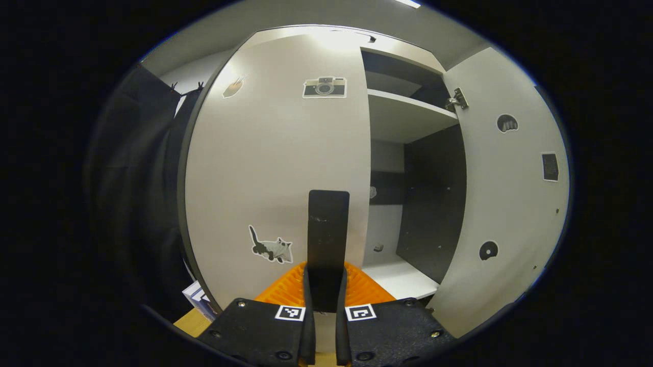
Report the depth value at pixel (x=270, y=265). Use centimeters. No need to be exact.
18
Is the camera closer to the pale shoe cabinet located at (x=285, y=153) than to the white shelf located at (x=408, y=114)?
Yes
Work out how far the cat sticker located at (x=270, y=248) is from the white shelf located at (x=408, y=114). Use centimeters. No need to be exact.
37
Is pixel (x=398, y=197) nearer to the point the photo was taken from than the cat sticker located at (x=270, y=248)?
No
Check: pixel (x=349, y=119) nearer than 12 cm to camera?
No
